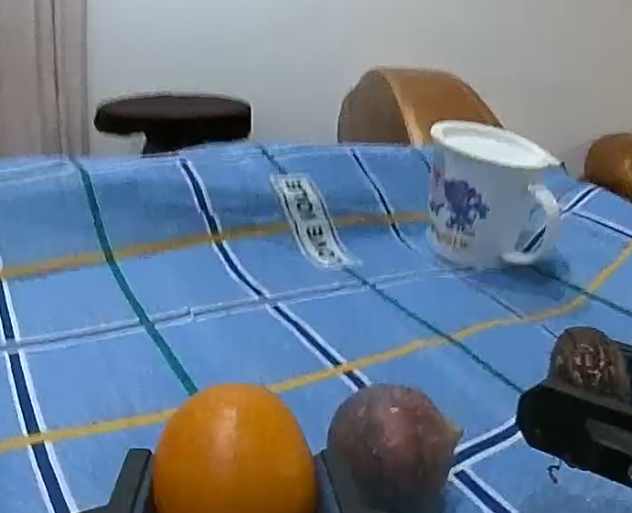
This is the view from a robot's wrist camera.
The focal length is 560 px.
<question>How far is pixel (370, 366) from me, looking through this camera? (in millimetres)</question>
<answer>288 mm, roughly.</answer>
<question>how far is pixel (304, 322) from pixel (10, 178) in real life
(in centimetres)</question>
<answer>About 23.0 cm, straight-line.</answer>
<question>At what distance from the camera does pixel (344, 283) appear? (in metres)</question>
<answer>Estimated at 0.380 m.</answer>
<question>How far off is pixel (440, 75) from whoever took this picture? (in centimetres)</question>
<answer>157.6 cm or so.</answer>
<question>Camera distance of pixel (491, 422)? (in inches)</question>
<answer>Somewhere near 9.9 in.</answer>
